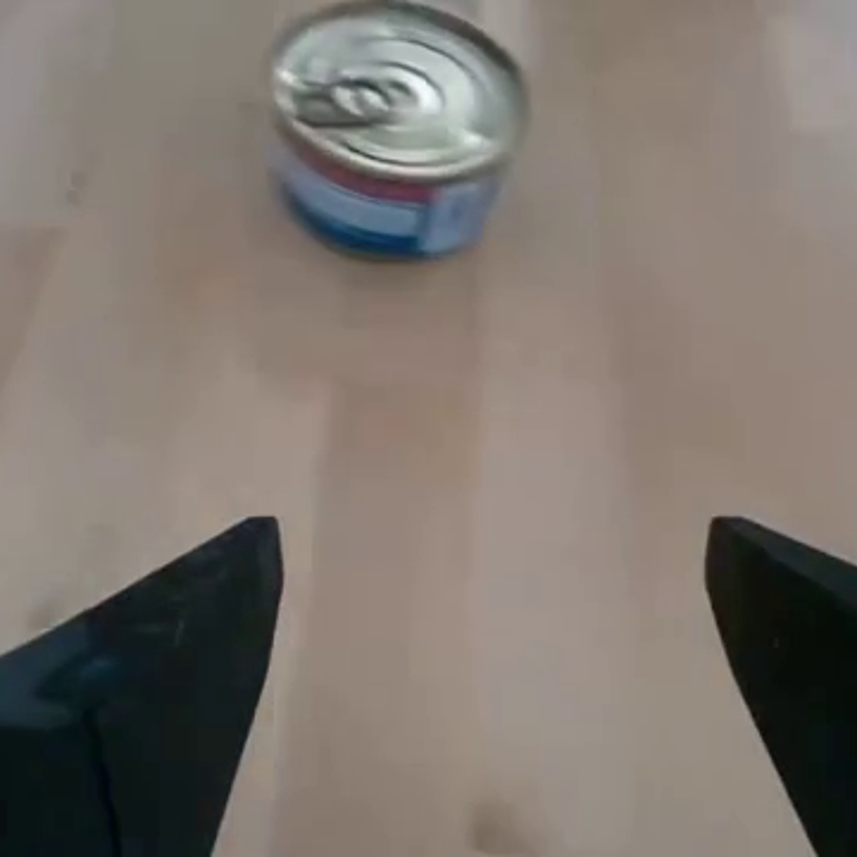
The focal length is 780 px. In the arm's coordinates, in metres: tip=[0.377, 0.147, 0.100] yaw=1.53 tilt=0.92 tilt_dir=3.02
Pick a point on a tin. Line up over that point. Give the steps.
Tin: pixel (391, 129)
Going straight down, the gripper lands at: (420, 722)
Gap right in the picture ≈ -0.015 m
Gap up in the picture ≈ 0.169 m
Picture right, in the arm's axes = (cos(yaw), sin(yaw)) = (cos(1.53), sin(1.53)) = (0.041, 0.999)
Picture up, in the arm's axes = (-sin(yaw), cos(yaw)) = (-0.999, 0.041)
Move = gap right × picture right + gap up × picture up = -0.015 × (0.041, 0.999) + 0.169 × (-0.999, 0.041) = (-0.169, -0.008) m
Target = tip + move = (0.377, 0.147) + (-0.169, -0.008) = (0.208, 0.139) m
Distance to move = √((-0.169)² + (-0.008)²) = 0.169 m
Lined up before the move (within 0.02 m)? 0.169 ≥ 0.02, so no
